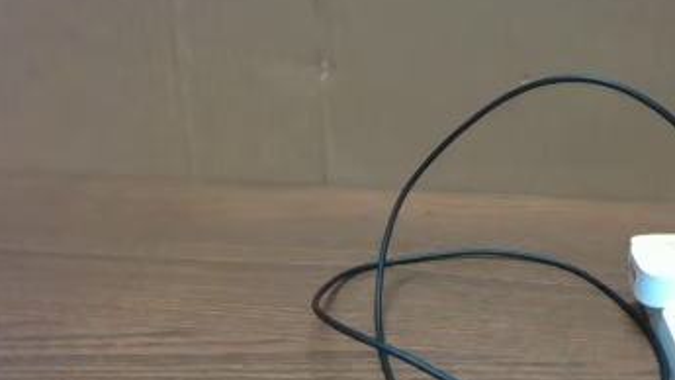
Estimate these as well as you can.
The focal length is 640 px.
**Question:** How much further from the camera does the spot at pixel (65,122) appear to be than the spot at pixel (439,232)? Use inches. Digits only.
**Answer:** 6.6

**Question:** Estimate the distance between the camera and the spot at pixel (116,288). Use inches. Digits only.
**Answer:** 19.8

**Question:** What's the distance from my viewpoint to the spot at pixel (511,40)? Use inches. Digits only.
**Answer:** 22.2

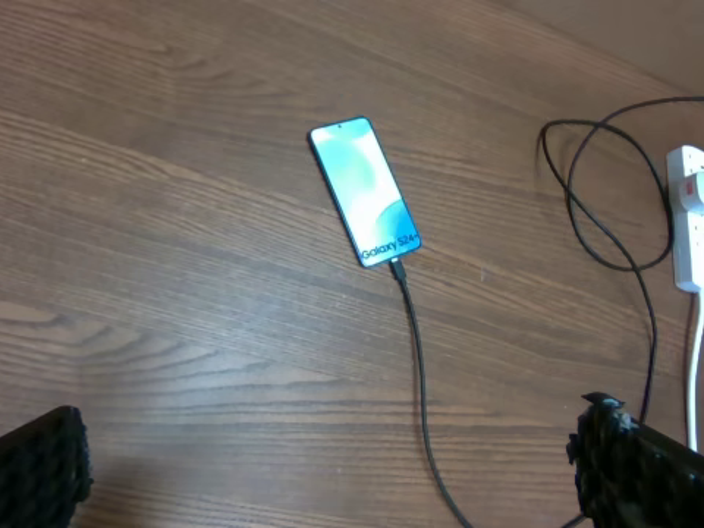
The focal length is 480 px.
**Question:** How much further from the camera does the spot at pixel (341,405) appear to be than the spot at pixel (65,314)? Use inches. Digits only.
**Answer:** 2.8

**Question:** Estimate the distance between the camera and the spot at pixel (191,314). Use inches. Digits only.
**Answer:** 16.5

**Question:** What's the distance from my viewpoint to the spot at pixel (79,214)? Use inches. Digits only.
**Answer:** 15.8

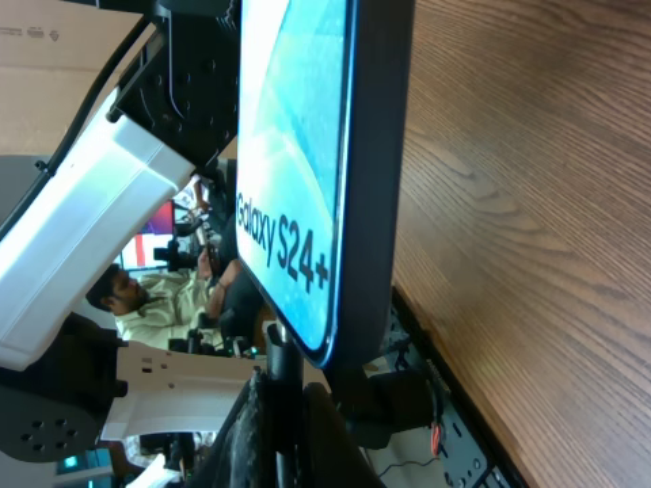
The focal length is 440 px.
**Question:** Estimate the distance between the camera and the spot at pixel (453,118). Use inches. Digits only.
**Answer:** 18.8

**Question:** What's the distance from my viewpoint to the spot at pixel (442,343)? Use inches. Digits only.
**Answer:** 20.3

